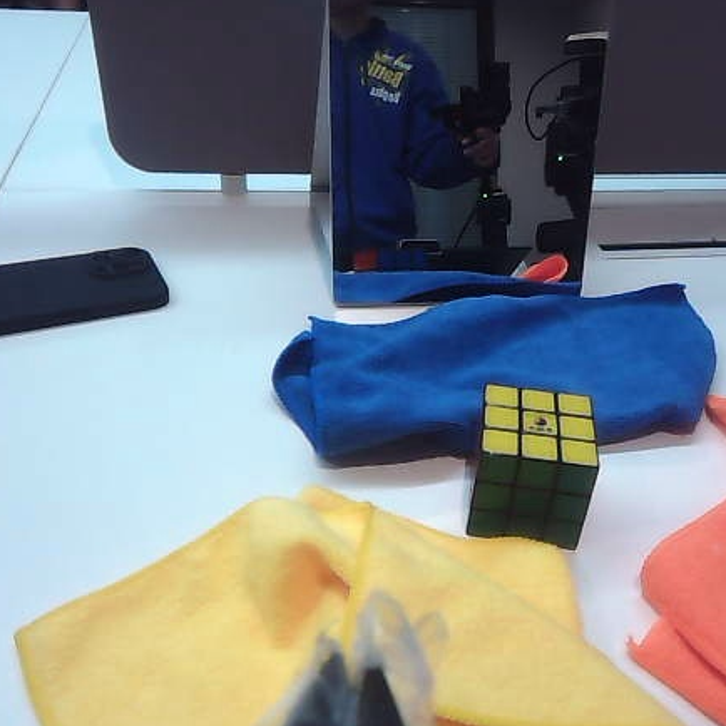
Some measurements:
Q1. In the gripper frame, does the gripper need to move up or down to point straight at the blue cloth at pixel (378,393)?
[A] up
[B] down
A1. [B] down

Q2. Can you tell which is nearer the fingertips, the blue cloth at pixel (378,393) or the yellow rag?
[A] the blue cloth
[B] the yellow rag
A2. [B] the yellow rag

